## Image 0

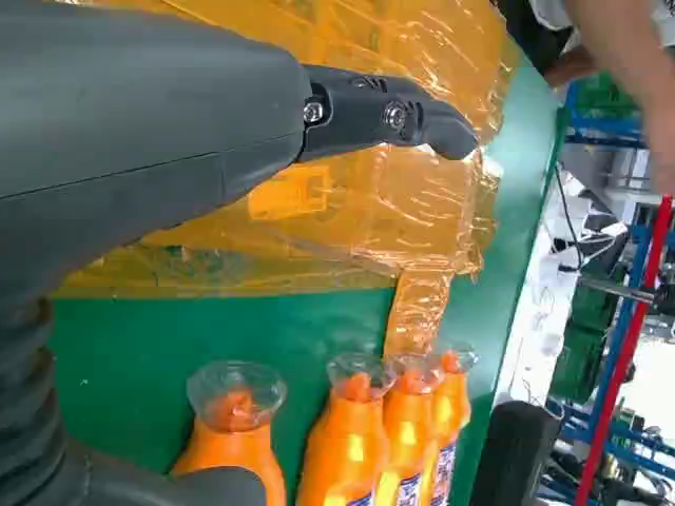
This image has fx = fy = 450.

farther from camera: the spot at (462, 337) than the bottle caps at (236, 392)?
yes
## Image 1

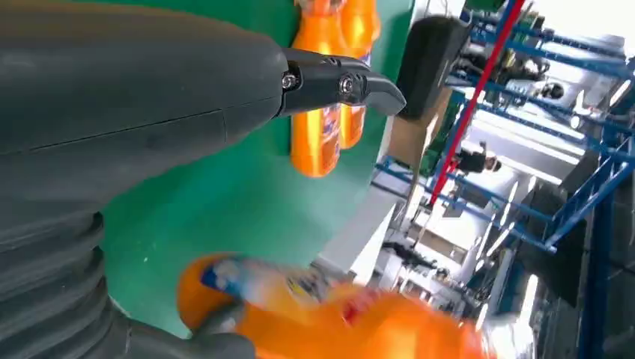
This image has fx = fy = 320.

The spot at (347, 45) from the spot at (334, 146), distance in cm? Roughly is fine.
Approximately 16 cm.
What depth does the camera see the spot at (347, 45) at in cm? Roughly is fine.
I'd estimate 43 cm.
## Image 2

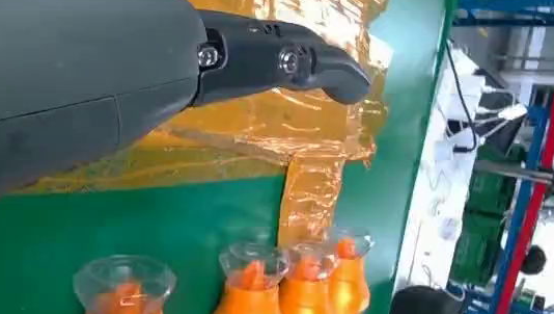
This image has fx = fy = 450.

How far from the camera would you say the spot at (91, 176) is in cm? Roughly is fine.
Roughly 29 cm from the viewpoint.
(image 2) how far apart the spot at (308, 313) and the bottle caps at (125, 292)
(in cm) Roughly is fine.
Around 23 cm, point to point.
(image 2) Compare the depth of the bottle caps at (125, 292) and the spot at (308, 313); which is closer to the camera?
I'd say the bottle caps at (125, 292).
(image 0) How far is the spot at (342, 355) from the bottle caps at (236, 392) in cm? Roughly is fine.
Just about 15 cm.
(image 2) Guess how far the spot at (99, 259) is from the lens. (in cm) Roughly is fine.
Roughly 30 cm from the viewpoint.
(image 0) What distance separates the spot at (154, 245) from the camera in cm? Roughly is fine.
Looks like 28 cm.
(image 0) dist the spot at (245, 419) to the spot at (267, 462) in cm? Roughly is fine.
Approximately 4 cm.
